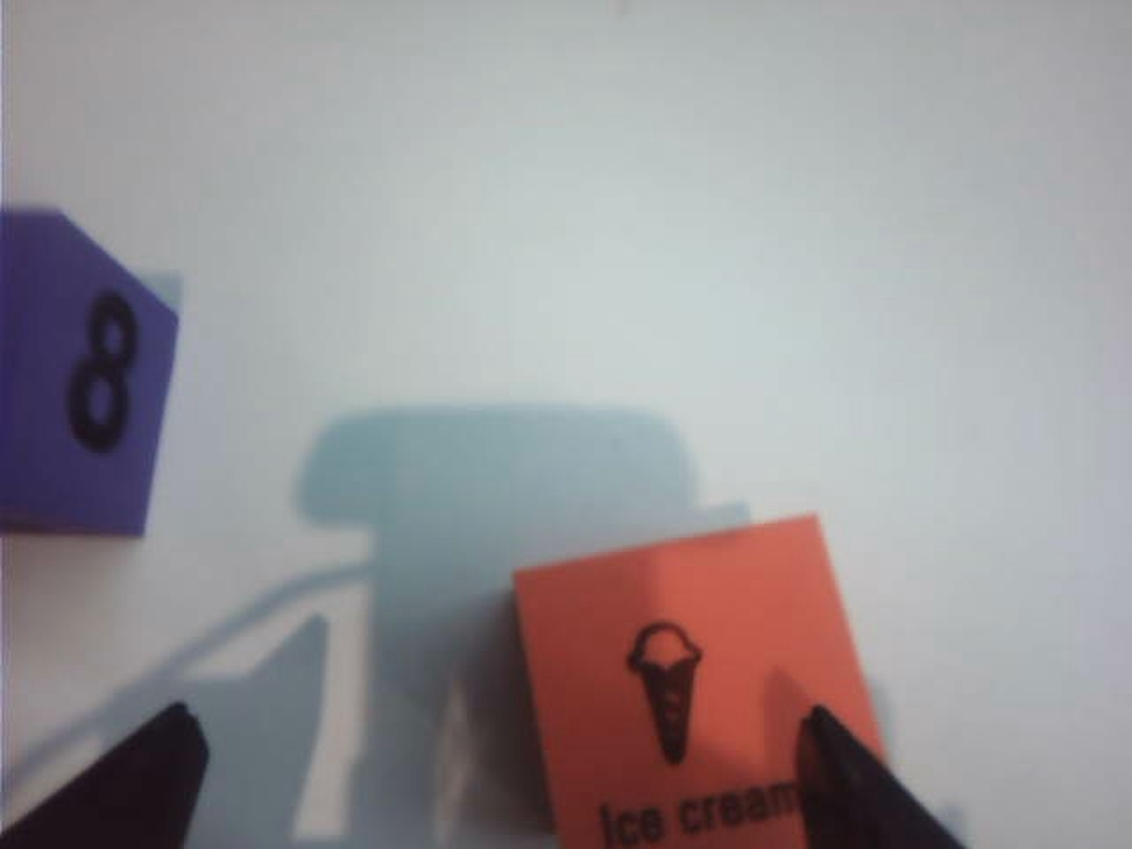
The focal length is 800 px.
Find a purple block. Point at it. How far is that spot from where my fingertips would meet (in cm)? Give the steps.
Where the fingertips would meet: at (501, 735), depth ≈ 9.6 cm
Purple block: at (89, 336), depth ≈ 14.7 cm
Ahead = object depth − fingertip depth = 14.7 − 9.6 = 5.1 cm
Right of the fingertips ≈ -8.0 cm
Down from the fingertips ≈ -5.3 cm
Distance = √(ahead² + right² + down²) = √(5.1² + (-8.0)² + (-5.3)²) = 10.9 cm
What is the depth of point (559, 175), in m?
0.200
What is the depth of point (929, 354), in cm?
19.3
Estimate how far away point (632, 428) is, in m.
0.184
